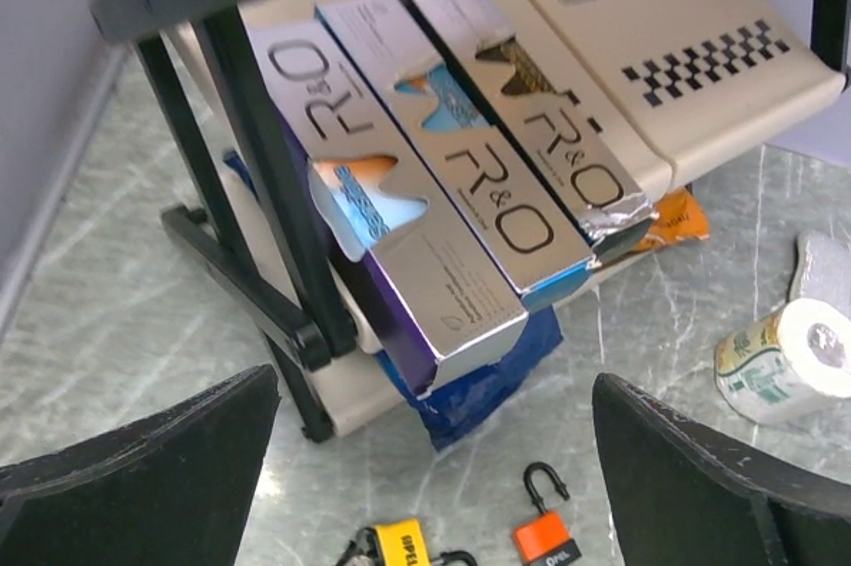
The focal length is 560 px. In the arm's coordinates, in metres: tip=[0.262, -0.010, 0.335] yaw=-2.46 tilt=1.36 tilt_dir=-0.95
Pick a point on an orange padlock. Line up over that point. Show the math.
Orange padlock: pixel (545, 543)
Spot straight below the gripper: (330, 520)
Offset right in the picture ≈ 0.168 m
Offset up in the picture ≈ -0.012 m
Picture right, in the arm's axes = (cos(yaw), sin(yaw)) = (cos(-2.46), sin(-2.46)) = (-0.777, -0.630)
Picture up, in the arm's axes = (-sin(yaw), cos(yaw)) = (0.630, -0.777)
Move = offset right * picture right + offset up * picture up = 0.168 * (-0.777, -0.630) + (-0.012) * (0.630, -0.777) = (-0.138, -0.097) m
Target = tip + move = (0.262, -0.010) + (-0.138, -0.097) = (0.124, -0.107) m
Length of the move = sqrt((-0.138)^2 + (-0.097)^2) = 0.169 m
Lined up before moving (within 0.02 m)? 0.169 >= 0.02, so no
